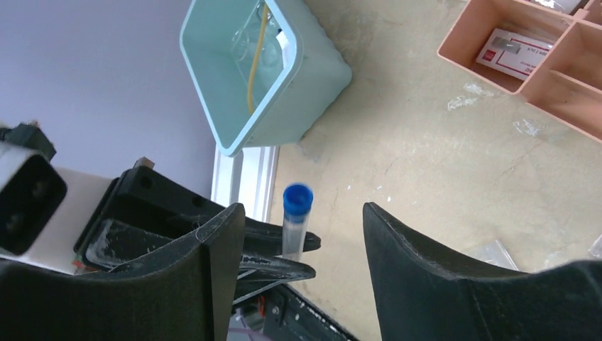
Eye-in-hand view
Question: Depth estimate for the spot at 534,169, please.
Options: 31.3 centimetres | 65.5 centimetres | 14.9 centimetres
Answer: 31.3 centimetres

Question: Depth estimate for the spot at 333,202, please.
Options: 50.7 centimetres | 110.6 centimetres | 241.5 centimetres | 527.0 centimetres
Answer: 50.7 centimetres

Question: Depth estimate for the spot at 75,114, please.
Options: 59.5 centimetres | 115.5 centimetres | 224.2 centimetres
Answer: 59.5 centimetres

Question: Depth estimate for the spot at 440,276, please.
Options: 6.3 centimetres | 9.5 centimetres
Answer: 6.3 centimetres

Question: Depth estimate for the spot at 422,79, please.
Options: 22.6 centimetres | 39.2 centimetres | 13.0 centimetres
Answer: 39.2 centimetres

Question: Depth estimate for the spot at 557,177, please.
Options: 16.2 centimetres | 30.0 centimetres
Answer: 30.0 centimetres

